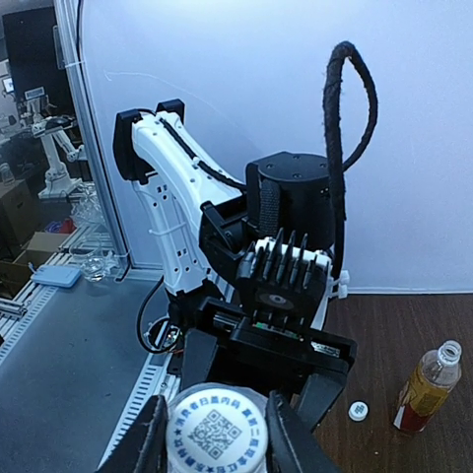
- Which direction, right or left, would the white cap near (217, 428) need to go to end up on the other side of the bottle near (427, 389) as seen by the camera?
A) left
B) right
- B
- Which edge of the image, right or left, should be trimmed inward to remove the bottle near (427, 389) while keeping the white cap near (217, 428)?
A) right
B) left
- A
